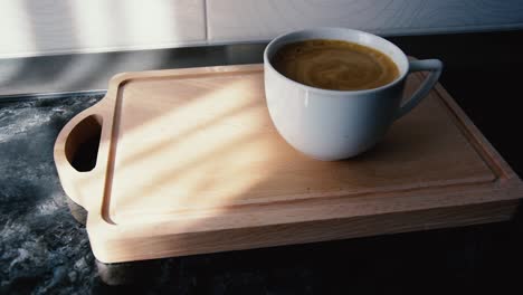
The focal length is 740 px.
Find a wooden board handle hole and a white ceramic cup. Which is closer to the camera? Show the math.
Wooden board handle hole: pixel (84, 143), depth ≈ 54.6 cm
White ceramic cup: pixel (340, 108), depth ≈ 44.9 cm
Compare the depths: 44.9 < 54.6
Closer: white ceramic cup
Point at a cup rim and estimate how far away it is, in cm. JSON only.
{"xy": [333, 91], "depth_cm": 44.4}
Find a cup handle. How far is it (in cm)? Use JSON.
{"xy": [425, 85], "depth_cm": 48.3}
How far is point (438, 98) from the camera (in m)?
0.562
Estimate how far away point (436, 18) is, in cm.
64.1
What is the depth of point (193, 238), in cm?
45.4
